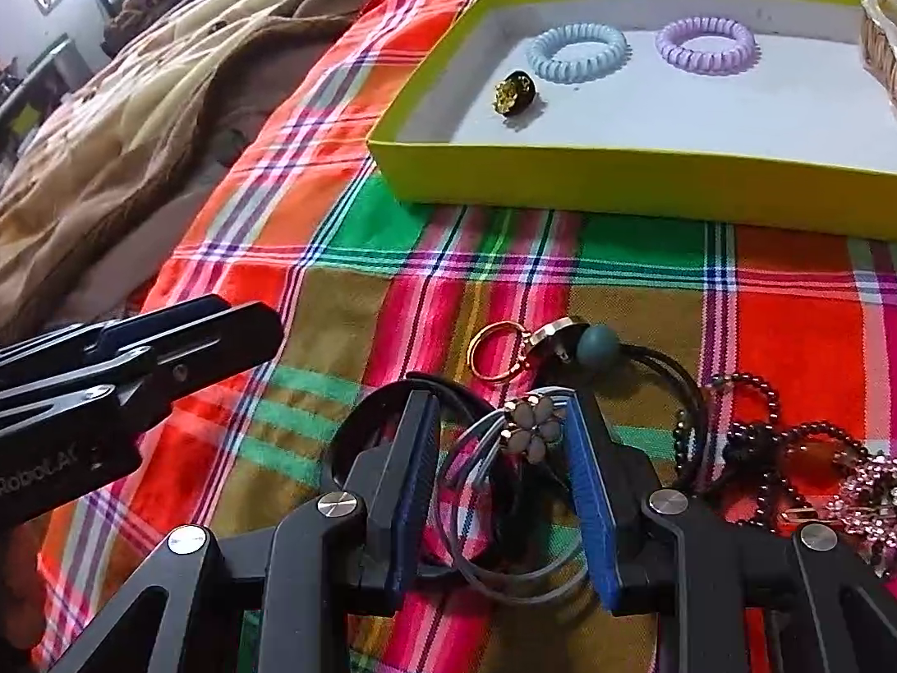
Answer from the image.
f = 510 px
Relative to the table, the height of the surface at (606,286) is 0 mm.
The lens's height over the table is 134 mm.
